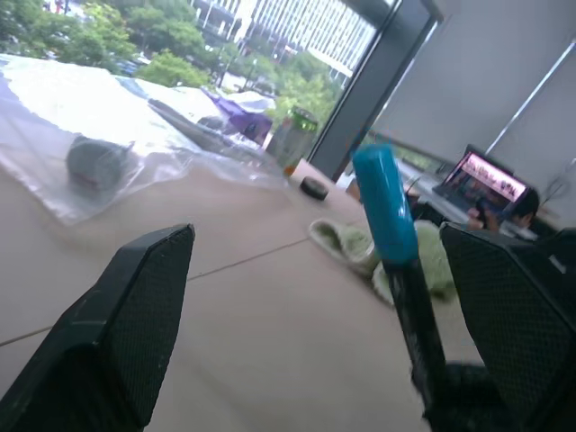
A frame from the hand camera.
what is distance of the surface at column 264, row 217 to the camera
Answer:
Around 45.6 cm
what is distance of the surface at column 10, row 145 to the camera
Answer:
Around 29.3 cm
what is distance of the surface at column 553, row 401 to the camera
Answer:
Around 6.3 cm
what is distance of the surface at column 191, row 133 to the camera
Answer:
Around 46.3 cm
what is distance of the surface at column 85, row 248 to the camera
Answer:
Around 27.5 cm
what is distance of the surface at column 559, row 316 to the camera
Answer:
Around 6.0 cm
